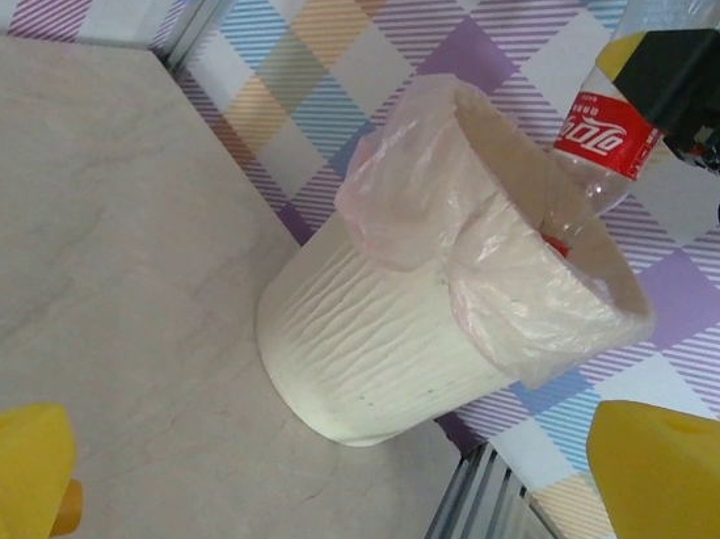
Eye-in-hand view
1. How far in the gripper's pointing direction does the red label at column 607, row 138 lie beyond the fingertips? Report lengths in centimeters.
27.8
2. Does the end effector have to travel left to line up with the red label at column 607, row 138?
No.
